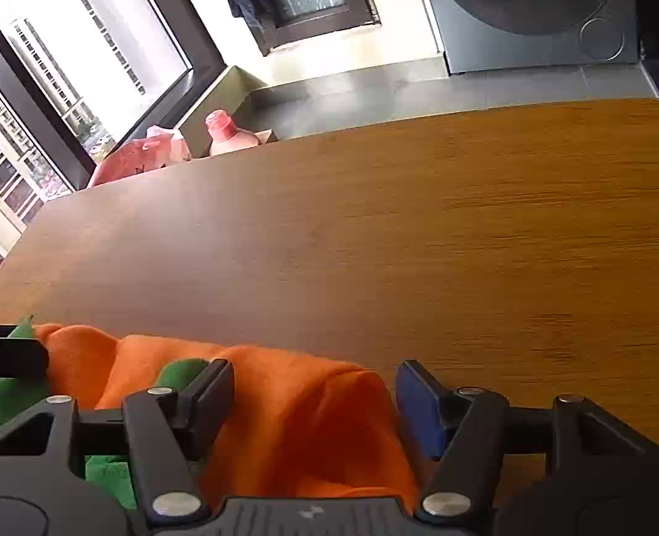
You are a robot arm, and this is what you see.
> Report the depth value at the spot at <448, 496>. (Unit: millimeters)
61
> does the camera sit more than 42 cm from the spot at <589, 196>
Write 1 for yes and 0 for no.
0
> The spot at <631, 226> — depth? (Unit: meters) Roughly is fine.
0.18
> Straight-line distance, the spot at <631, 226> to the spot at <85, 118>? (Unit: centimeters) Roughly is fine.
143
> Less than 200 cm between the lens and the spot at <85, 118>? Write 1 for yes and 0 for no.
1
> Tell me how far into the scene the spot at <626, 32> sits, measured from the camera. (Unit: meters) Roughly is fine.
0.97
